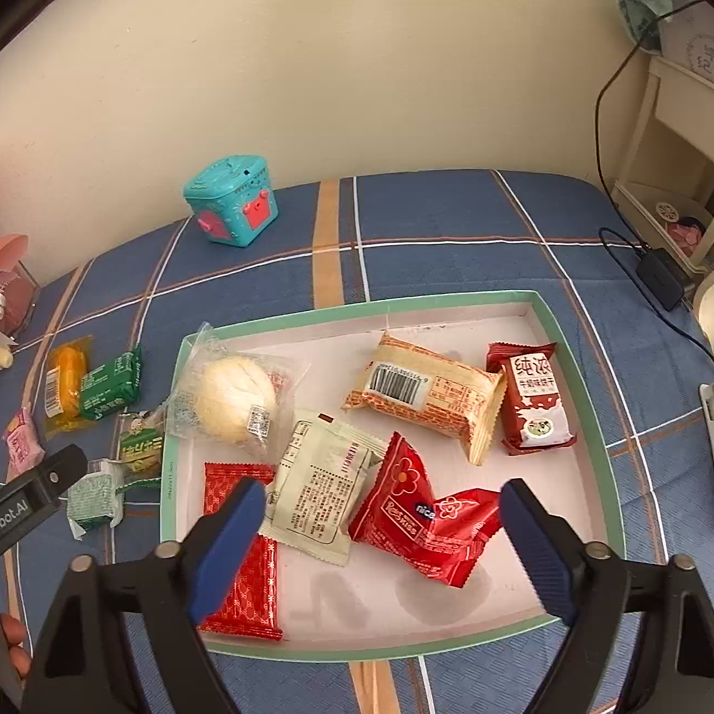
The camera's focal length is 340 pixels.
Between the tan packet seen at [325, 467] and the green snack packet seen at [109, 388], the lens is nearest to the tan packet.
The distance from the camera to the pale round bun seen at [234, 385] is 202 millimeters.
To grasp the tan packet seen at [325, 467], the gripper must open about 51 millimeters.
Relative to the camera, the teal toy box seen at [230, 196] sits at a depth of 273 millimeters.
